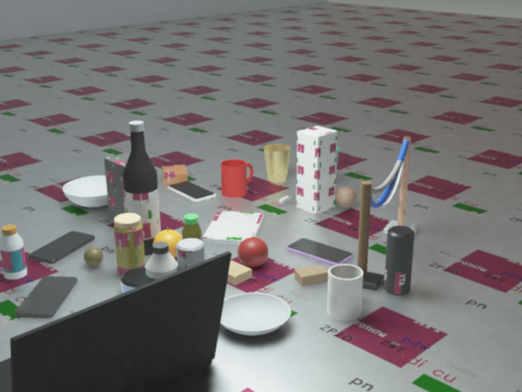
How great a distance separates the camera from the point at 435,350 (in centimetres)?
125.2

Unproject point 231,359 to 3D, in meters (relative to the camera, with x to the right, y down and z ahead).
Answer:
(-0.051, 0.282, 1.230)

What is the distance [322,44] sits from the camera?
4467 millimetres

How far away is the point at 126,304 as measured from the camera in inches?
39.01

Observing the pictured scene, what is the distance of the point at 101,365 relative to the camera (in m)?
1.015

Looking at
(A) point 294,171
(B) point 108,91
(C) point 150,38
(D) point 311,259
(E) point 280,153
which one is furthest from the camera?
(C) point 150,38

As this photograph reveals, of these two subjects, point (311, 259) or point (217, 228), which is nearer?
point (311, 259)

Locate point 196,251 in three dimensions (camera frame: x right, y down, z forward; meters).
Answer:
(-0.120, 0.105, 1.342)

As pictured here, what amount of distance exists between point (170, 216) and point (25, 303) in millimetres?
516

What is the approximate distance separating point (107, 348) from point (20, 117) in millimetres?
2012

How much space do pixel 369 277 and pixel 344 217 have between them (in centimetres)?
36.0

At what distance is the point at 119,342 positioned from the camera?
101.9 cm

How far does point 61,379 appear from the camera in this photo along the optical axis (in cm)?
97.0

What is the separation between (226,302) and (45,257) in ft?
1.569

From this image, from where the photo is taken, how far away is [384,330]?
1316 mm

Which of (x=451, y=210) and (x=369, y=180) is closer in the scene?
(x=451, y=210)

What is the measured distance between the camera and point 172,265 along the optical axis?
1340mm
